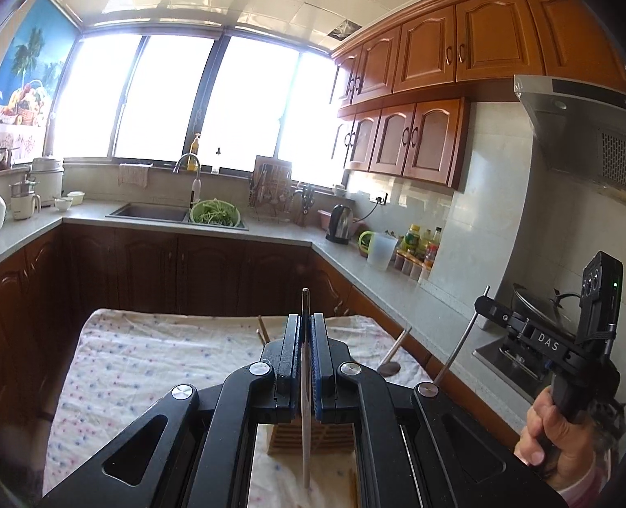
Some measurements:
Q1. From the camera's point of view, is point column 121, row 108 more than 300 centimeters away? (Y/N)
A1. N

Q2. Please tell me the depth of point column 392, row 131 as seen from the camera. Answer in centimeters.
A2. approximately 123.7 centimeters

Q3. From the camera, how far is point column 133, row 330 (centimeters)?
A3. approximately 44.1 centimeters

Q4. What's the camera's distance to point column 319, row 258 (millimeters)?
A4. approximately 1299 millimeters

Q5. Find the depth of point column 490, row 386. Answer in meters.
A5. approximately 0.437 meters

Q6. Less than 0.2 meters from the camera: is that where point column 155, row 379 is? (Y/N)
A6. N

